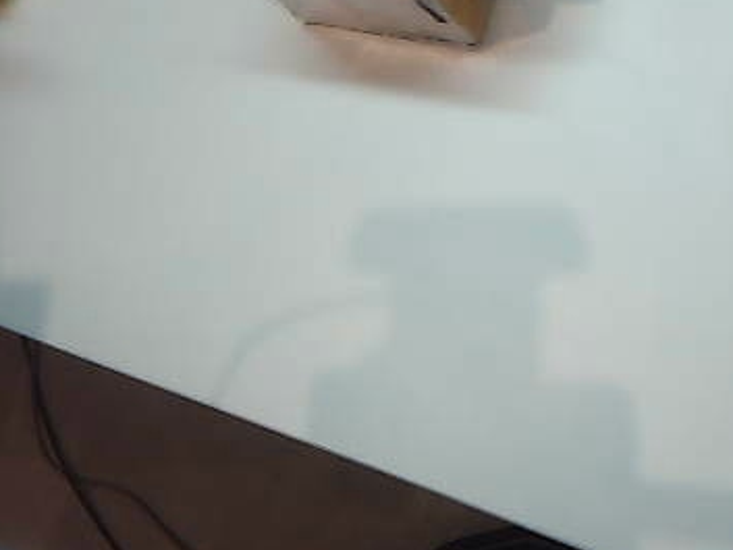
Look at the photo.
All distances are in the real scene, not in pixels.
Operator: how far the spot at pixel column 410, row 104 from the spot at pixel column 210, row 115
A rough figure will do.
Robot: 11 cm.
Operator: Which is at less depth: the spot at pixel column 536, row 117 or the spot at pixel column 210, row 115?
Robot: The spot at pixel column 536, row 117.
Operator: the depth at the spot at pixel column 410, row 104? A rough figure will do.
Robot: 40 cm.
Operator: Calculate the distance from the spot at pixel column 297, row 94 to the spot at pixel column 50, row 382. A rough figure will do.
Robot: 146 cm.
Operator: Find the distance between the spot at pixel column 320, row 169 and the spot at pixel column 536, row 117. A rough figure will do.
Robot: 10 cm.
Operator: does the spot at pixel column 320, row 169 sit further than 20 cm away from the lens
Robot: Yep.
Operator: Tell me the distance between the camera and the spot at pixel column 113, row 455. A rough figure will do.
Robot: 165 cm.
